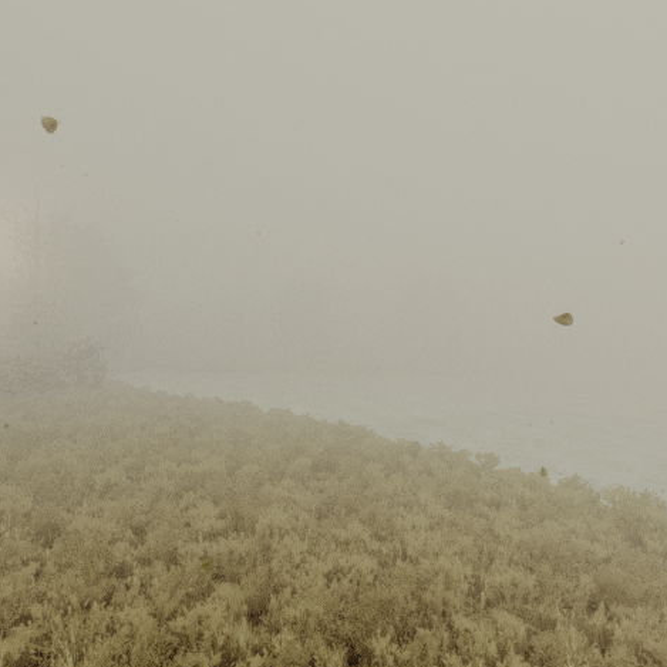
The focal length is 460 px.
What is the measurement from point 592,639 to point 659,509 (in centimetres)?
444

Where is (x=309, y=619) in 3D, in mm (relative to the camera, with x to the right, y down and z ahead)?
(-254, 3041, 4795)

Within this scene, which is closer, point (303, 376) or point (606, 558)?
point (606, 558)

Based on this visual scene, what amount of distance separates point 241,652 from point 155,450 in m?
9.24

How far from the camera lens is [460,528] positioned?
7230 millimetres

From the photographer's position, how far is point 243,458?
11.4 metres

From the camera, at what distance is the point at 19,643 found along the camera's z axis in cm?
466

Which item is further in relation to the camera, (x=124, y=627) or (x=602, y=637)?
(x=602, y=637)

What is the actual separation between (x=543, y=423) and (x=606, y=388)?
32.1 m

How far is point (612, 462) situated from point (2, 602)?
15621 millimetres

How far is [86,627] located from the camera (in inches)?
184

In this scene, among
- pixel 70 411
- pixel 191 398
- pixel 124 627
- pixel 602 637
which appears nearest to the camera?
pixel 124 627

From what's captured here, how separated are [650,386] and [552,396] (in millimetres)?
22128

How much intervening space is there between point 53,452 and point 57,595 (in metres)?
7.85

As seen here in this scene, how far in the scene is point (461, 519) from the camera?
23.3ft

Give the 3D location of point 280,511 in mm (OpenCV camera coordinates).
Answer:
(-922, 3152, 7986)

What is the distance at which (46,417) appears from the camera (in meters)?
17.7

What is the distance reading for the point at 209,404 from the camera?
21.6 metres

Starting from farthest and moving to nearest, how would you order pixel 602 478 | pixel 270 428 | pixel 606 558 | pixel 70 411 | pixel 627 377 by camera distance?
pixel 627 377, pixel 70 411, pixel 270 428, pixel 602 478, pixel 606 558

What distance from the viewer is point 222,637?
4.45m

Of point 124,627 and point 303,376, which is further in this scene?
point 303,376
